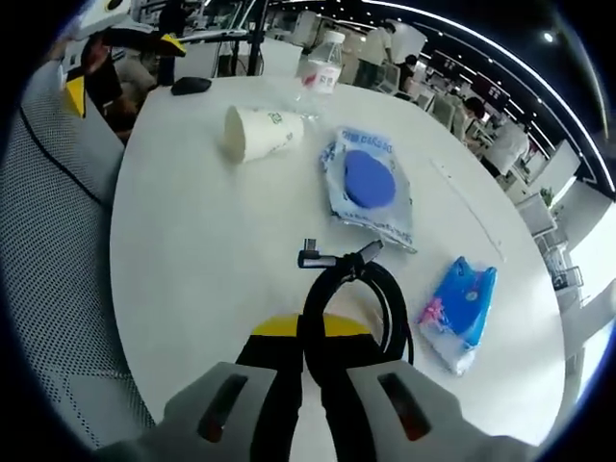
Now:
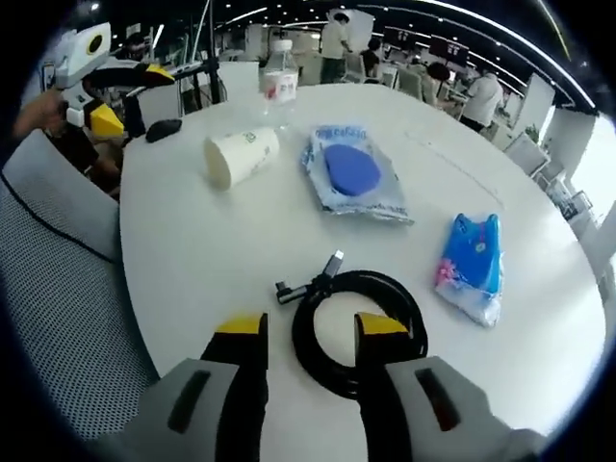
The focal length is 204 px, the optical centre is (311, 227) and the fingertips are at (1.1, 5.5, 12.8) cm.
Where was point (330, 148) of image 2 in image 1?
[353, 153]
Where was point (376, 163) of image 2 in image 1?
[395, 181]
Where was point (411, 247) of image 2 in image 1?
[407, 277]
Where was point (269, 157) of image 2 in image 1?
[290, 143]
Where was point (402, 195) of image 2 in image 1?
[411, 222]
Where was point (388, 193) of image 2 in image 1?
[398, 216]
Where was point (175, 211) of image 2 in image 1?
[180, 171]
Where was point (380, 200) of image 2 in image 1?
[389, 221]
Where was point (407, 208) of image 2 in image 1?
[413, 236]
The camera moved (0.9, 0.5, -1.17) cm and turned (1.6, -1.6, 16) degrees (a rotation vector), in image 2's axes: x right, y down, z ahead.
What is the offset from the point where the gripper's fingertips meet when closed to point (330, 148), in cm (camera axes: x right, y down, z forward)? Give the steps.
In image 1: (353, 153)
Lens distortion: small
Without the rotation = (353, 153) rotated by (-1.6, 1.6, -16) degrees = (337, 150)
Disparity in x = 337 - 330 = 7 px, too small to triangulate
Depth by eye: about 28.8 cm
Right of the camera: about 2.9 cm
Down from the camera: about -11.7 cm
From the fingertips = (right, down, depth) - fingertips = (2.9, -11.7, 28.8) - (1.1, 5.5, 12.8) = (1.8, -17.2, 16.0) cm
If I closed now, would that point be between the fingertips? no
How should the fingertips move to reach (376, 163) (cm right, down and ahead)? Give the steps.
In image 1: (395, 181)
Lens distortion: small
Without the rotation = (395, 181) rotated by (-1.6, 1.6, -16) degrees = (386, 164)
Disparity in x = 386 - 376 = 10 px
Pixels from centre = 386 - 311 = 75 px
Depth = (focal length * move right - pixels from centre * move ahead) / disparity = (204 * 0.9 - 75 * (-1.17)) / 10 = (183.6 - (-87.75)) / 10 = 271.35 / 10 = 27.1 cm
Right of the camera: about 9.4 cm
Down from the camera: about -9.2 cm
From the fingertips = (right, down, depth) - fingertips = (9.4, -9.2, 27.1) - (1.1, 5.5, 12.8) = (8.3, -14.7, 14.3) cm
If I closed now, would that point be between the fingertips? no
